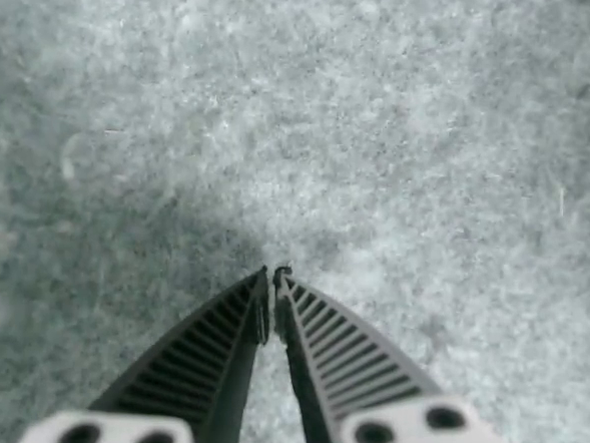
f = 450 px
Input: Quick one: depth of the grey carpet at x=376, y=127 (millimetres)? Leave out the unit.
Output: 137
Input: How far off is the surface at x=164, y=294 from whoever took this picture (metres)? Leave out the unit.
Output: 0.130
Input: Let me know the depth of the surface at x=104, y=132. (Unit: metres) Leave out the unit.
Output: 0.131
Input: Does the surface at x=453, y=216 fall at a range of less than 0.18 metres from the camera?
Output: Yes.
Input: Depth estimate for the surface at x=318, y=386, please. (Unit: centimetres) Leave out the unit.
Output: 8.5
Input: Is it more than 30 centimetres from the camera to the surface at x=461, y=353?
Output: No.
